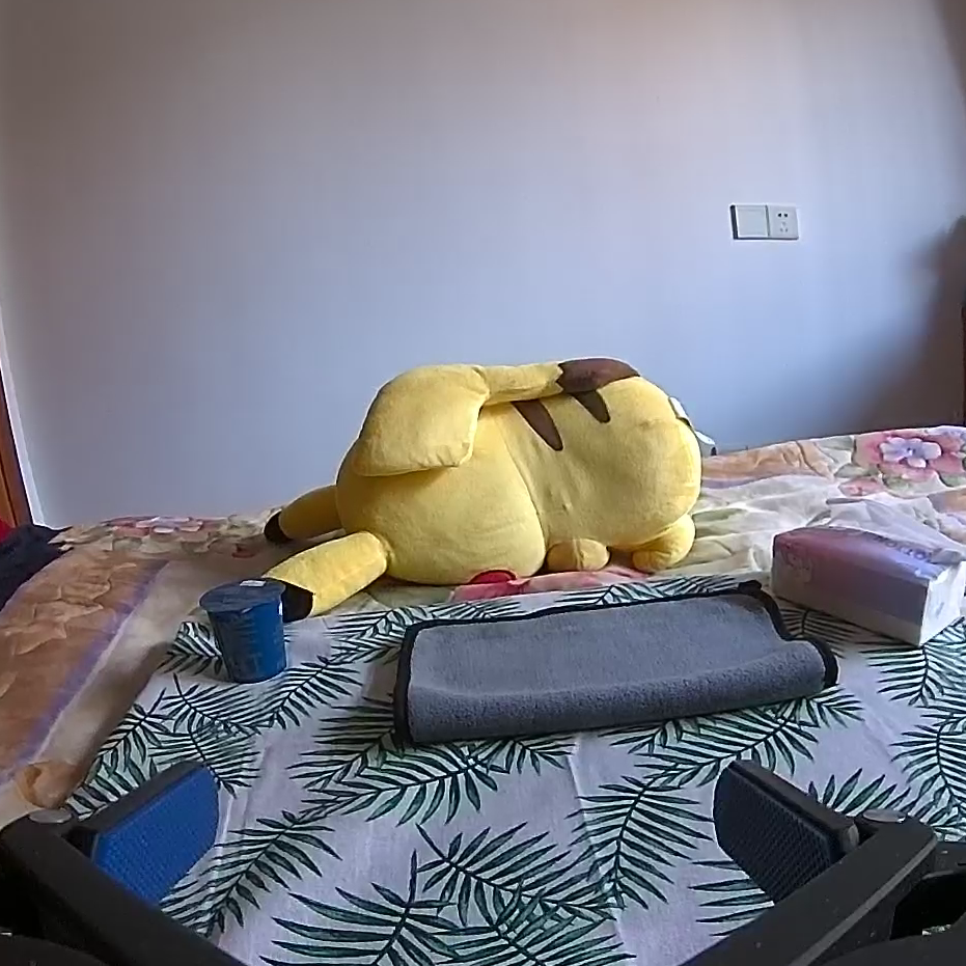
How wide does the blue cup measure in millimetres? 55 mm.
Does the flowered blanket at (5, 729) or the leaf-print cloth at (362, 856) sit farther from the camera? The flowered blanket.
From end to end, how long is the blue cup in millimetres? 78 mm.
